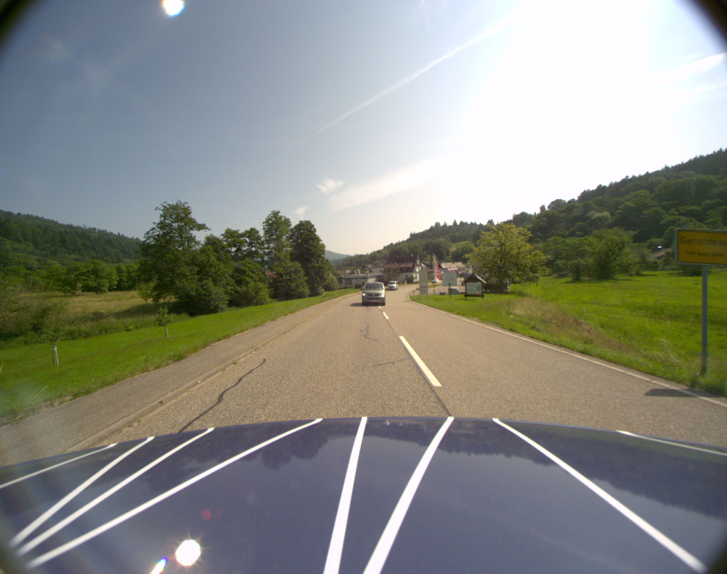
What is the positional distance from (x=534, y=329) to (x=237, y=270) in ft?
175

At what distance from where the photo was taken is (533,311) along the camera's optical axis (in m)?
13.1

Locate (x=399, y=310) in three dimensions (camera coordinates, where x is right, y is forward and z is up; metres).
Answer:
(2.36, 17.36, -1.38)

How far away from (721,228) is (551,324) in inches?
3803

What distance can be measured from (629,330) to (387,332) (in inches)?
656

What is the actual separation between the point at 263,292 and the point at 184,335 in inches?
1163

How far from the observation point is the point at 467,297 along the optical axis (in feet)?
87.1

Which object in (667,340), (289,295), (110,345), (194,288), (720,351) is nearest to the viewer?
(720,351)

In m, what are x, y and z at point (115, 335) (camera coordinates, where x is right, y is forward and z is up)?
(-26.43, 27.05, -4.78)

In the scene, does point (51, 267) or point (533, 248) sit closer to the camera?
point (533, 248)

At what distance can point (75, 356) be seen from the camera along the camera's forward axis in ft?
60.8

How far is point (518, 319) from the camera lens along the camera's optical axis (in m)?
11.5

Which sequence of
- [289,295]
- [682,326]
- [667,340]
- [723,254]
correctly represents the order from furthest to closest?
[289,295] > [682,326] > [667,340] > [723,254]

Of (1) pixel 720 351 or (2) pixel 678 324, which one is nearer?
(1) pixel 720 351

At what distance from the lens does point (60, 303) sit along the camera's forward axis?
26.3 m

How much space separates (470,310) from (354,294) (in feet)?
79.5

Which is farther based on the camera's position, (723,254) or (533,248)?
(533,248)

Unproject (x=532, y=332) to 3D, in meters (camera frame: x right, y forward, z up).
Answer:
(5.88, 8.97, -1.49)

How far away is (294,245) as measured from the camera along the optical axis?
6992 cm

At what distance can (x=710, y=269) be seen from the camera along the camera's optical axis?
4538 millimetres

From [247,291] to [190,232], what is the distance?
1340cm

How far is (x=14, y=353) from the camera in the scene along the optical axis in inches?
790

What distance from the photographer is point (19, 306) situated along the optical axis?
2342 cm
